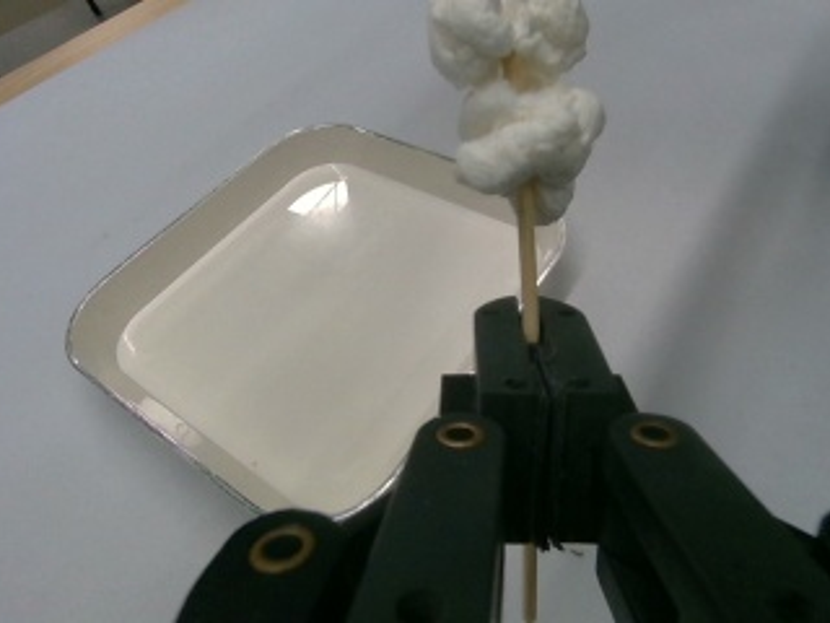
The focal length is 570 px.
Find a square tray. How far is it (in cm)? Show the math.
Location: (125, 312)
Edge pixels: (190, 455), (420, 148)
Size in the image = sqrt((420 - 190)**2 + (455 - 148)**2) = 384 px
Actual size ~ 15.1 cm
Depth = focal length * actual size / size in the image = 570 * 15.1 / 384 = 22.4 cm
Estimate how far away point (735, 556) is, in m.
0.051
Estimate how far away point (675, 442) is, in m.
0.069
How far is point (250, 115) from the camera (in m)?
0.313
